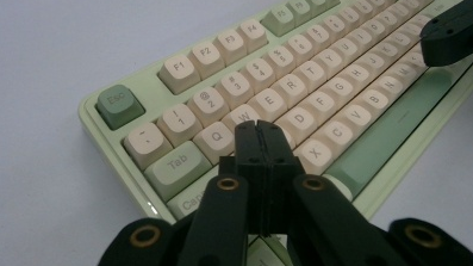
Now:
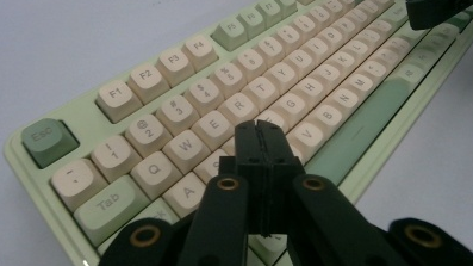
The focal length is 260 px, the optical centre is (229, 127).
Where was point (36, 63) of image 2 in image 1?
[90, 41]
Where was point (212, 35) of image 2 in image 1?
[262, 20]
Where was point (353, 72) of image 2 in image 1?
[396, 62]
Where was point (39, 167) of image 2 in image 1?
[111, 129]
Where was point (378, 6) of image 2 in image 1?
[419, 2]
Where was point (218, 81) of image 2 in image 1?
[272, 62]
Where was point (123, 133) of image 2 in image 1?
[186, 102]
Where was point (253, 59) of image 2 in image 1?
[302, 43]
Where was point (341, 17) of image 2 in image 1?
[383, 10]
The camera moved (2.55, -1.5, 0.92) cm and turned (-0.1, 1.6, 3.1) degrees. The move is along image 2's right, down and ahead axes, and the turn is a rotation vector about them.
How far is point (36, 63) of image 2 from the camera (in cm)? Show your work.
Same point in image 1: (90, 41)
Lens distortion: small
With the camera's turn undone = (90, 41) rotated by (0.1, -1.6, -3.1) degrees = (76, 47)
Disparity in x = 76 - 36 = 40 px
Pixels from centre = 76 - 229 = -153 px
Depth = (focal length * move right - pixels from centre * move ahead) / disparity = (260 * 2.55 - (-153) * 0.92) / 40 = (663 - (-140.76)) / 40 = 803.76 / 40 = 20.1 cm
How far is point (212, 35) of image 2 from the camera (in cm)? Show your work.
Same point in image 1: (262, 20)
Lens distortion: small
With the camera's turn undone = (262, 20) rotated by (0.1, -1.6, -3.1) degrees = (249, 18)
Disparity in x = 249 - 212 = 37 px
Pixels from centre = 249 - 229 = 20 px
Depth = (focal length * move right - pixels from centre * move ahead) / disparity = (260 * 2.55 - 20 * 0.92) / 37 = (663 - 18.4) / 37 = 644.6 / 37 = 17.4 cm
